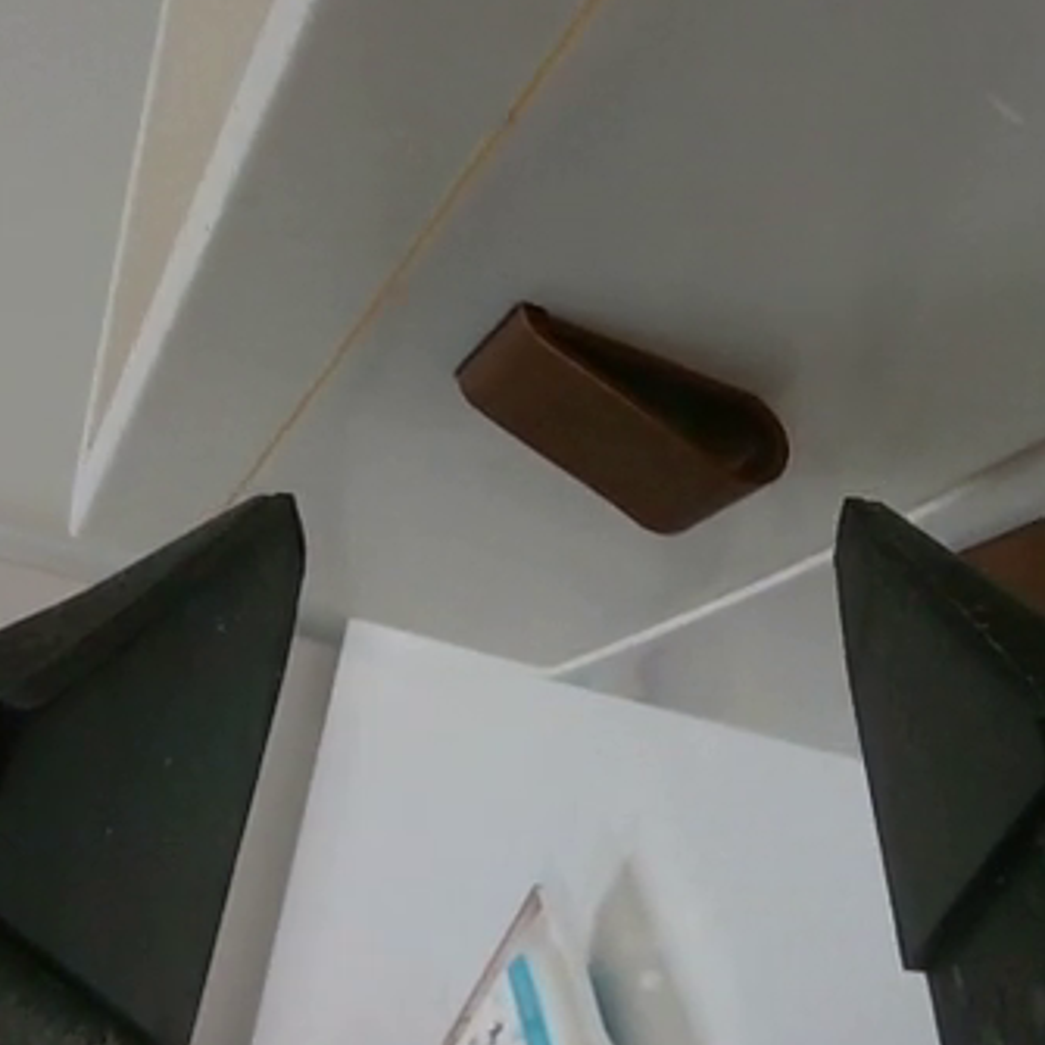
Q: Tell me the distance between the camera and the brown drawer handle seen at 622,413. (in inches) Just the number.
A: 6
